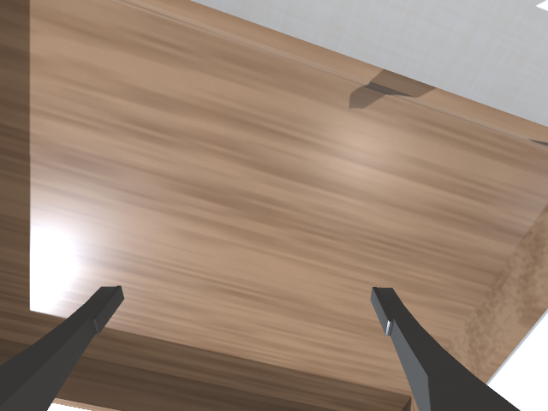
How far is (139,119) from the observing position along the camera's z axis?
0.425 ft

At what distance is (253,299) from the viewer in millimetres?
166

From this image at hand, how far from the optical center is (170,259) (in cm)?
15.6

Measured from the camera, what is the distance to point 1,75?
123 mm

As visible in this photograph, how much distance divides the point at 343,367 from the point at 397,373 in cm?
3.6

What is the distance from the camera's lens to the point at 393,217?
0.15m

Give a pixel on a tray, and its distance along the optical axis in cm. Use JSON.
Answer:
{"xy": [252, 211], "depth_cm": 14.6}

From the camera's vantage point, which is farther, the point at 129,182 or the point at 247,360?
the point at 247,360

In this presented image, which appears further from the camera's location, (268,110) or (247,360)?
(247,360)

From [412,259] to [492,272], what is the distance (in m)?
0.05

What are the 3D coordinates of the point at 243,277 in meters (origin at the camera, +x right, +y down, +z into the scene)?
(-0.017, 0.040, 0.161)

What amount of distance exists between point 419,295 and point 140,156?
0.16 metres

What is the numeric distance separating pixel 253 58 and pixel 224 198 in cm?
6.3

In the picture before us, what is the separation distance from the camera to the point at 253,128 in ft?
0.43

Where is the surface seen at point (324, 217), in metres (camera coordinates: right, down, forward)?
(0.025, 0.006, 0.147)

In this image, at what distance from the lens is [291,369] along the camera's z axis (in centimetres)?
18.6

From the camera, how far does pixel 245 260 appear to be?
15.7cm

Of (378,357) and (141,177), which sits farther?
(378,357)
